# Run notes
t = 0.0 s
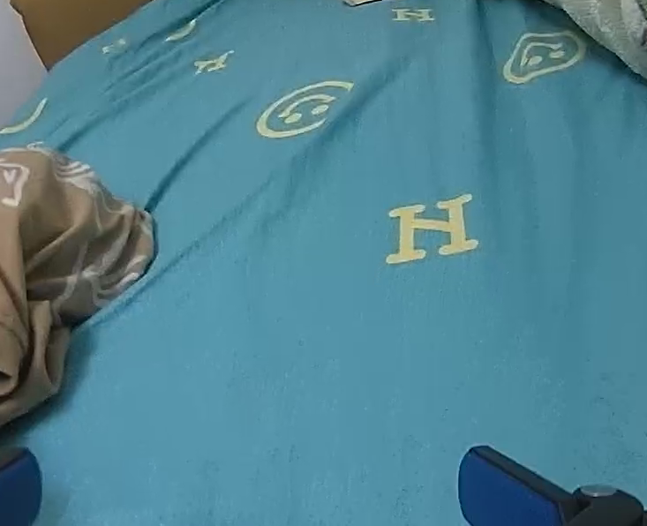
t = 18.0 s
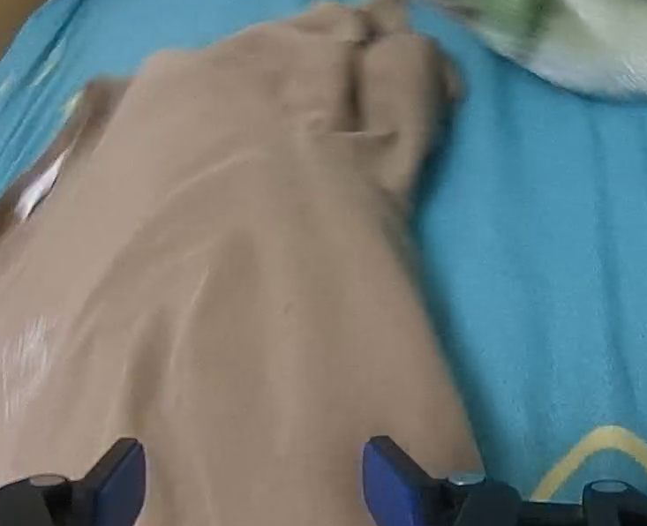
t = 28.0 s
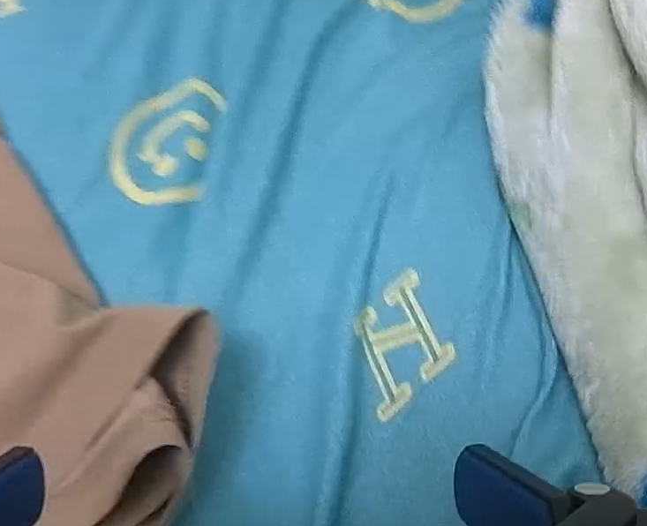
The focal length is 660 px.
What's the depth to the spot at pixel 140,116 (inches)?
12.8 inches

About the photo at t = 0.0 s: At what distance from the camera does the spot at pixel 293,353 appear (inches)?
10.2 inches

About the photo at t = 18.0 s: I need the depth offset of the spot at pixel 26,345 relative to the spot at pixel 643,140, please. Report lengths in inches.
4.8 inches

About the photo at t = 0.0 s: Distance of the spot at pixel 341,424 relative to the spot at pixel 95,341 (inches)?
5.6 inches

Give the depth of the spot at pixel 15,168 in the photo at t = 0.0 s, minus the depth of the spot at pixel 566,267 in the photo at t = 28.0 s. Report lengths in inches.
3.2 inches

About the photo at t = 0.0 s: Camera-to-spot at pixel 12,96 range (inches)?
43.7 inches

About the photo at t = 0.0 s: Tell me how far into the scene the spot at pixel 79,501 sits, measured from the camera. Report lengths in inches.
8.8 inches

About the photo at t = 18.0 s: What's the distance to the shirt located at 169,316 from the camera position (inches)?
11.8 inches

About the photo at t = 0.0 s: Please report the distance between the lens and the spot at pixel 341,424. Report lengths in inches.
8.8 inches

